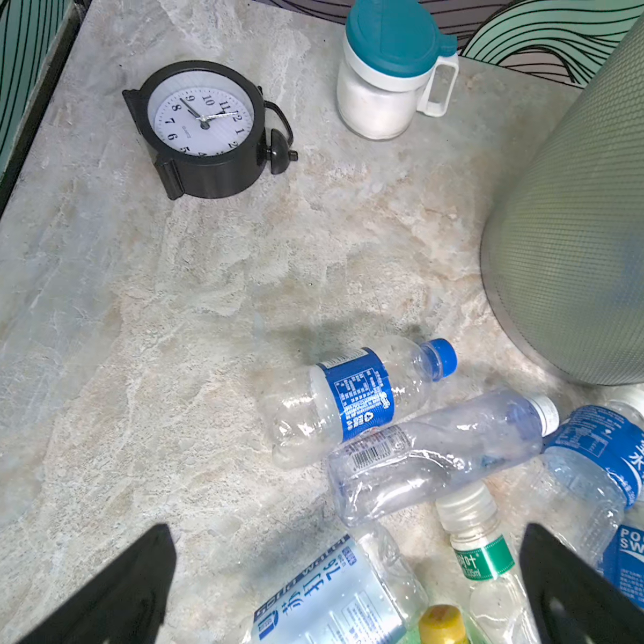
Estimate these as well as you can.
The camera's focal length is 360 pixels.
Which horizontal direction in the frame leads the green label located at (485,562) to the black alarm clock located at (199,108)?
left
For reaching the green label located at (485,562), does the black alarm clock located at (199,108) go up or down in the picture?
down
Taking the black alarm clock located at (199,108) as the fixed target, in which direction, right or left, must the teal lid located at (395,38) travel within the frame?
left
